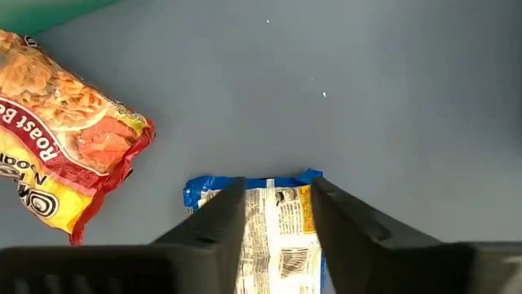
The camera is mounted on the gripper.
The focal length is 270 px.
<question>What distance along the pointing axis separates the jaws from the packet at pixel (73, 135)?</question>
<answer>6.9 centimetres</answer>
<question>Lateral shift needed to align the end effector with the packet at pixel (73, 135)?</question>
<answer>left: 13.2 centimetres</answer>
